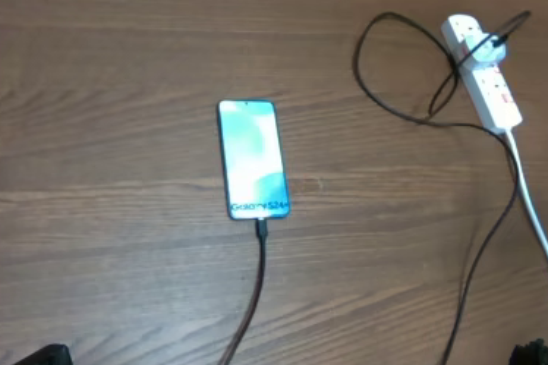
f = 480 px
1. Depth reading at the phone at (255, 172)?
584mm.
2. I need the width of the phone at (255, 172).
74mm.
3. Checking: how far is the white plug at (482, 78) from the phone at (255, 172)?
410mm.
